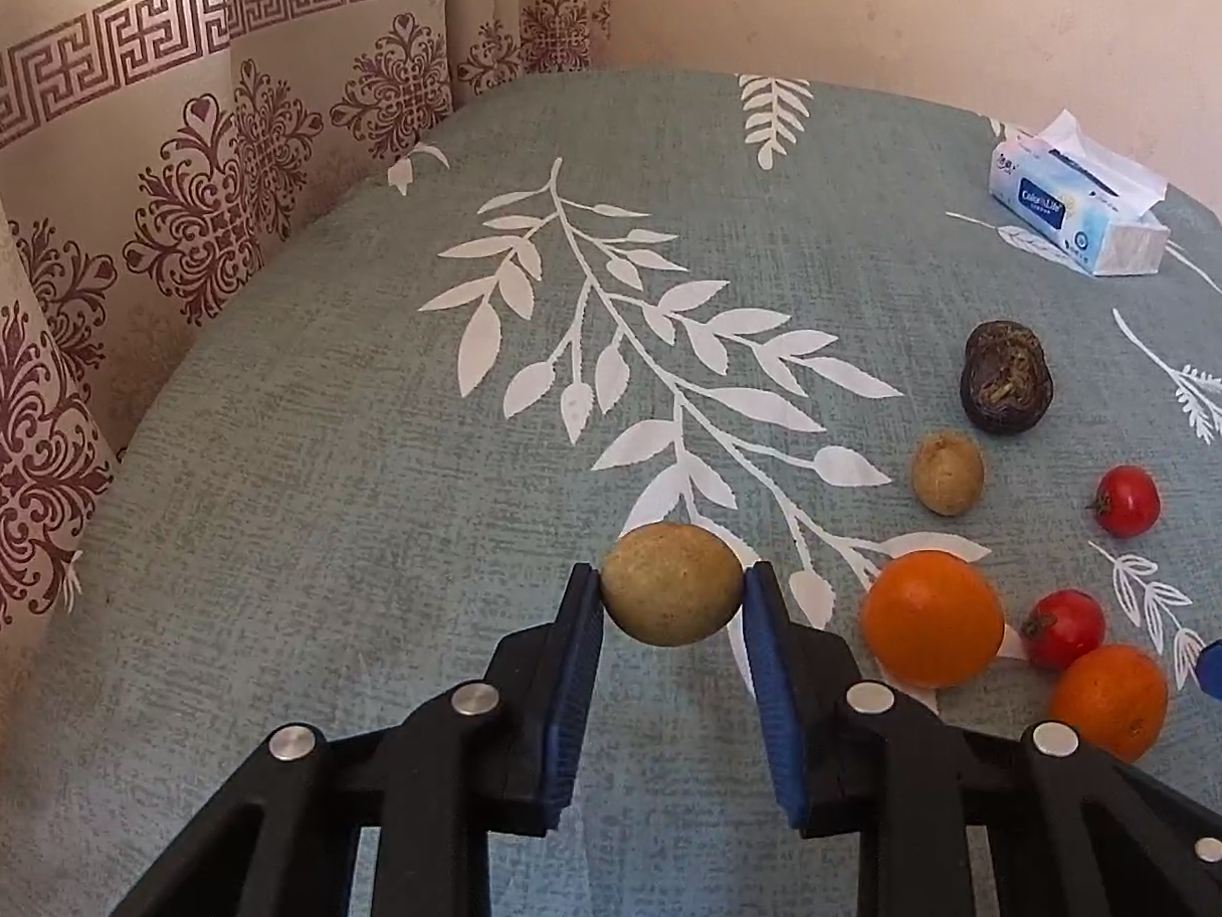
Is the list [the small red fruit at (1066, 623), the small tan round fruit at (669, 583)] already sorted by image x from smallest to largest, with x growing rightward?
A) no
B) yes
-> A
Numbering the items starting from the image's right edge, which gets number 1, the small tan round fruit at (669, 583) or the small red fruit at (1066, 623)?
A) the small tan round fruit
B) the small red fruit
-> B
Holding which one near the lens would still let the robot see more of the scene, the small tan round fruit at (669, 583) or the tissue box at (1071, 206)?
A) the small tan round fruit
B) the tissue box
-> A
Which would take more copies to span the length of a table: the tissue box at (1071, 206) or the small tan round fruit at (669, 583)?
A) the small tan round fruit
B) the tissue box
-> A
